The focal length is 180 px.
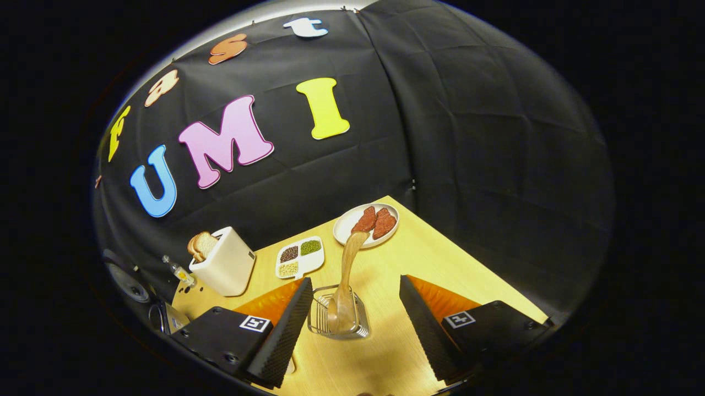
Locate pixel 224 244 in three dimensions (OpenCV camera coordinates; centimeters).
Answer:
(-40.4, 14.8, 43.3)

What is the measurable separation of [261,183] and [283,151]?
176mm

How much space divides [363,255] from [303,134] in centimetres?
57.9

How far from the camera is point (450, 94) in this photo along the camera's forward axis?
506 mm

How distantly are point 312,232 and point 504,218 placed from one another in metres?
0.81

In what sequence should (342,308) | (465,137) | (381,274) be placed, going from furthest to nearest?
(465,137), (381,274), (342,308)

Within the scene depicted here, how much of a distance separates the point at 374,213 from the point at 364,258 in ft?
0.66

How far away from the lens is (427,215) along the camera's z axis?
98.0cm

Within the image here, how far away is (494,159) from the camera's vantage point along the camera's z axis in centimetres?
50.4

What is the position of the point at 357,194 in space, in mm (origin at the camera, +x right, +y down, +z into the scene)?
(21, -47, 844)

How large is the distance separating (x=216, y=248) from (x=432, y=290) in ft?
1.82

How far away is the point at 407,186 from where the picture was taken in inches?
37.30

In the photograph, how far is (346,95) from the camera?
666mm

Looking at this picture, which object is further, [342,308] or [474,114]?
[474,114]

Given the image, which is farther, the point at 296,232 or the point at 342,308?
the point at 296,232

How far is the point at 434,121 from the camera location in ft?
2.15

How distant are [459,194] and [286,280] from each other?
817 mm

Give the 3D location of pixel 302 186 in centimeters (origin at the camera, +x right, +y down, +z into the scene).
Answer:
(-21.7, -8.2, 73.3)

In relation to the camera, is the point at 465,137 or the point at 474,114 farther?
the point at 465,137

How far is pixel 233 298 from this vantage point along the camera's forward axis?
1.270 ft

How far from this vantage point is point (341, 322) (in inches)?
7.98

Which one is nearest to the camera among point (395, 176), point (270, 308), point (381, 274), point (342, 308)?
point (270, 308)

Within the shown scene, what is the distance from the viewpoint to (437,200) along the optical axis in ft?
2.84
